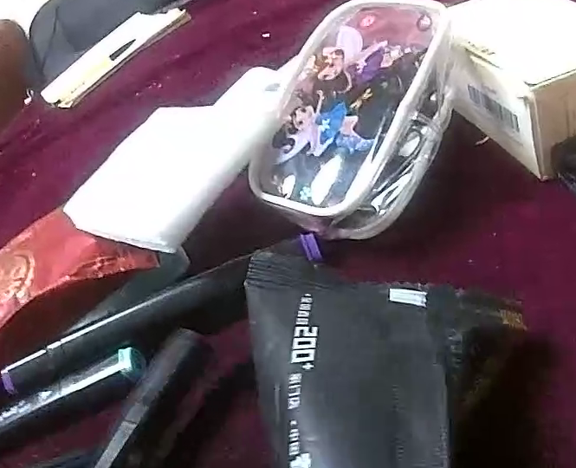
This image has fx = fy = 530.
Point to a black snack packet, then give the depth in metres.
column 357, row 378, 0.099 m
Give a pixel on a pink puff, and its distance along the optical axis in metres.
I can't tell, because I don't see any pink puff.
